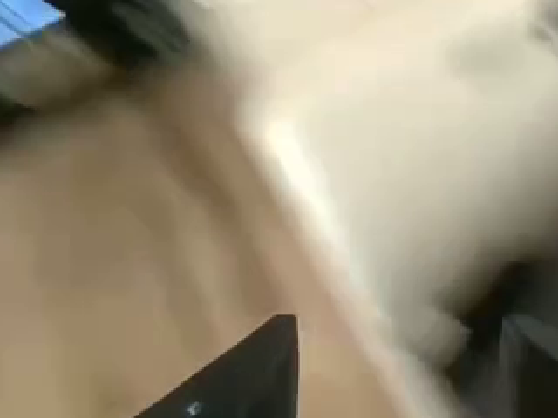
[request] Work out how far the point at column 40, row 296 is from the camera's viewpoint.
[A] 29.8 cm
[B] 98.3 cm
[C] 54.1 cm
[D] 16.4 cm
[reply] [C]
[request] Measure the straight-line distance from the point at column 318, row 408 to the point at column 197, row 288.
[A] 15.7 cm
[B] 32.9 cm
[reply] [A]
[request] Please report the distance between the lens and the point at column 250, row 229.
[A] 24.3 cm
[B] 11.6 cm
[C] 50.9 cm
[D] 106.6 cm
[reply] [C]
